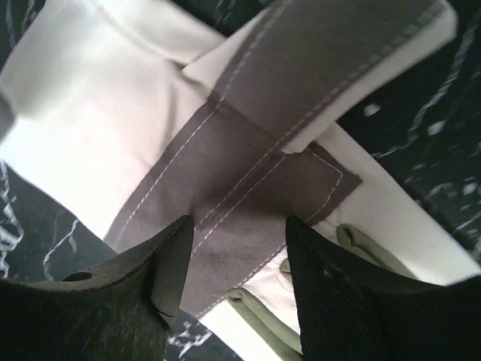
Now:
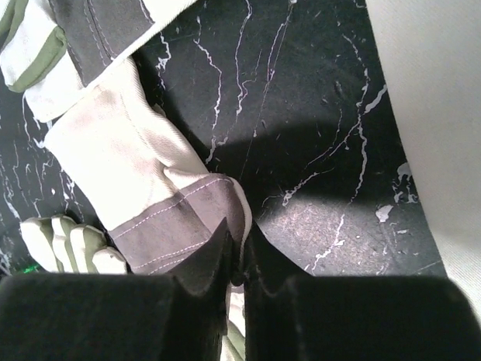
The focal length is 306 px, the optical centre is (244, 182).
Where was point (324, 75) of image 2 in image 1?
out of view
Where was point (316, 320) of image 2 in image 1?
on the gripper
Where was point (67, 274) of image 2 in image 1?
on the gripper
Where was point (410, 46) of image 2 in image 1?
out of view
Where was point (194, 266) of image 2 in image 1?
on the gripper
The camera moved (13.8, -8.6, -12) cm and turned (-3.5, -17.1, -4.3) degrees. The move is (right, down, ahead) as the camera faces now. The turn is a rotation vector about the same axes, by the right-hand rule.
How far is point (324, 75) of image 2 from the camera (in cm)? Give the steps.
In image 1: out of view, so can't triangulate
Depth ~ 12.3 cm
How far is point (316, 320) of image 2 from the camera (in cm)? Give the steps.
In image 1: it moves with the camera, so can't triangulate
Depth ~ 3.0 cm
